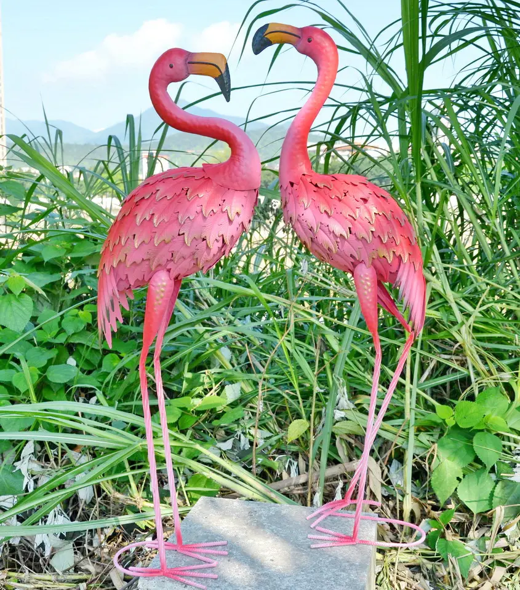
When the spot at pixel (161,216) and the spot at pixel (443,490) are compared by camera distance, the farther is the spot at pixel (443,490).
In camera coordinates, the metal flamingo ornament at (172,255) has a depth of 1.9 m.
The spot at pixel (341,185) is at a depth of 2.0 m.
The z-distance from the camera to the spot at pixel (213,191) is 1.9 m.
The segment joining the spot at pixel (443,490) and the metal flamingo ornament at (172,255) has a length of 0.8 m.
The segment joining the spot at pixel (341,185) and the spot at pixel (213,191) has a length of 0.3 m.
